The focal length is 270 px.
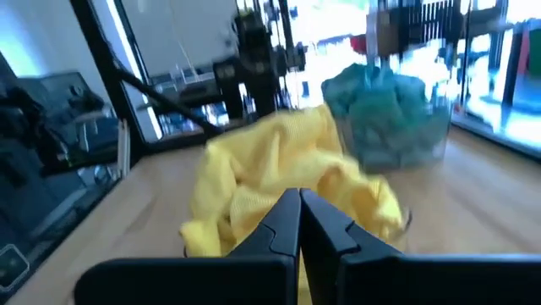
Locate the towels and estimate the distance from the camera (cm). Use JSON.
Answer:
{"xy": [279, 169], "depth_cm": 26.3}

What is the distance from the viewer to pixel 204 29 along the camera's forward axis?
7.727 ft

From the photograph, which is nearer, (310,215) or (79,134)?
(310,215)

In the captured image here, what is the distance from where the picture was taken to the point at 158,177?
606 millimetres

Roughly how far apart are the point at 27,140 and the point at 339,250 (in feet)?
2.689

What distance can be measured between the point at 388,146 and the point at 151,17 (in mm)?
2487

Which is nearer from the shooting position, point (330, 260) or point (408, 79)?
point (330, 260)

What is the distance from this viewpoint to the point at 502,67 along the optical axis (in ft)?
10.171

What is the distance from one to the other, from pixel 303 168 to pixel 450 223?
0.697 ft

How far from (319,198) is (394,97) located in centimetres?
37.6

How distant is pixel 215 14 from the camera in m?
2.315

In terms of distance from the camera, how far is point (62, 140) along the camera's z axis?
0.677 metres

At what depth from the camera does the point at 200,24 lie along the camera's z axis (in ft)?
7.669

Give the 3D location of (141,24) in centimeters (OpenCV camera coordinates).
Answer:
(-113.7, -108.6, 230.1)

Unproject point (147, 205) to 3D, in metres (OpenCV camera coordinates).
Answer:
(-0.234, 0.095, 0.498)

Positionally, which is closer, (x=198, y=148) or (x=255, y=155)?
(x=255, y=155)

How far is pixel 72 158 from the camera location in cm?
68.3

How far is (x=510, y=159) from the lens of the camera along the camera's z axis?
41.6 centimetres
